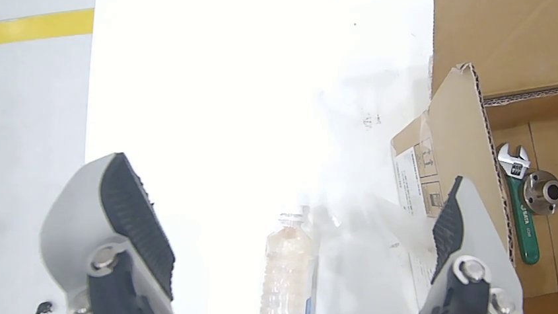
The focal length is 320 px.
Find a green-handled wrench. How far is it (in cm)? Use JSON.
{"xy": [522, 215], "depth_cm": 40.0}
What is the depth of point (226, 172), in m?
0.43
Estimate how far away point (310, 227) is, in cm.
42.0
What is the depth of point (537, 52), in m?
0.24
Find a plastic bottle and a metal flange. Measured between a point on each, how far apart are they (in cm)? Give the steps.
Plastic bottle: at (284, 289), depth ≈ 38.2 cm
Metal flange: at (545, 194), depth ≈ 37.9 cm
Offset in the image plane ≈ 34.3 cm
Depth offset = 38.2 − 37.9 = 0.3 cm
Straight-line distance = √(offset in the image plane² + depth offset²) = √(34.3² + 0.3²) = 34.3 cm
